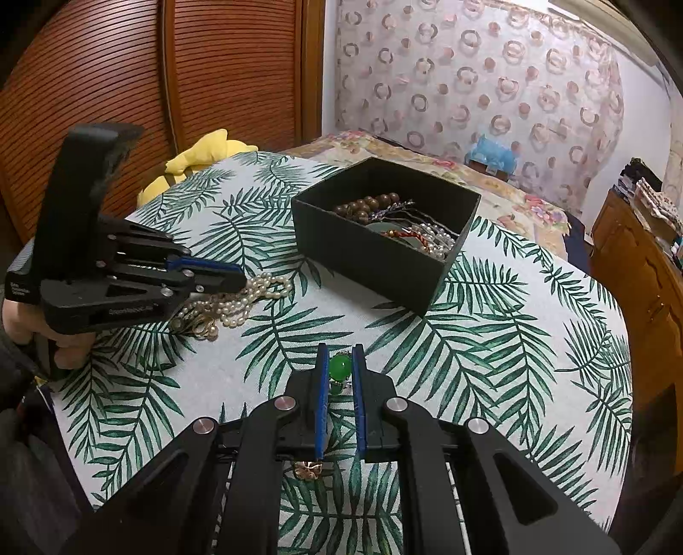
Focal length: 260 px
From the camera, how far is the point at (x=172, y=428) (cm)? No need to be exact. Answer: 13 cm
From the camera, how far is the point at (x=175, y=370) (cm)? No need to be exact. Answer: 16 cm
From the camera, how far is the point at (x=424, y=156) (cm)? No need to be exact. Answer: 123 cm
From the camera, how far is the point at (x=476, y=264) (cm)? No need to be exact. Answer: 23 cm
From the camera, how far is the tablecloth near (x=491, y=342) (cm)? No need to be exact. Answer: 18 cm
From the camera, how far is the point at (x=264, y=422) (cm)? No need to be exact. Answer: 7 cm
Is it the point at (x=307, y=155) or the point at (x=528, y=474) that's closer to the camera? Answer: the point at (x=528, y=474)
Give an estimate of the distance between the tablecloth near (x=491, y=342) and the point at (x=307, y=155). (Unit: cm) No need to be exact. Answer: 112 cm
